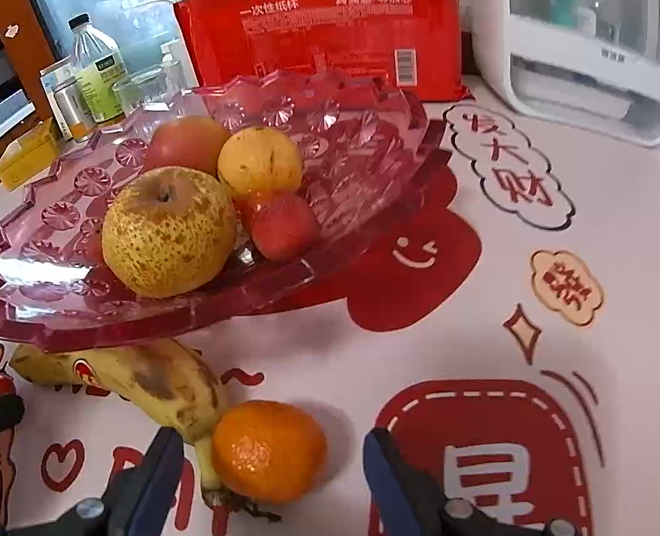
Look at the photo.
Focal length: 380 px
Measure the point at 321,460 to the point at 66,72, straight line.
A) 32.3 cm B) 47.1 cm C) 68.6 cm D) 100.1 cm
C
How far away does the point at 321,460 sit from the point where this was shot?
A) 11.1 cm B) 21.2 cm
A
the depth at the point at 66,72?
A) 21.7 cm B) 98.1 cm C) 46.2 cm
C
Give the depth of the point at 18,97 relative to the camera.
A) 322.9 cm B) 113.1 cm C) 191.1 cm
B
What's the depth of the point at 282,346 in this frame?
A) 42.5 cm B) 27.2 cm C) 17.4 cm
C
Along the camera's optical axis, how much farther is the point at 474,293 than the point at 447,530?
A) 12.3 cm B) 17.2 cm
A
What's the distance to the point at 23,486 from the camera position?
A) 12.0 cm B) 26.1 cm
A
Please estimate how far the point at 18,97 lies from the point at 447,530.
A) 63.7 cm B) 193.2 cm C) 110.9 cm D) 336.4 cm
B
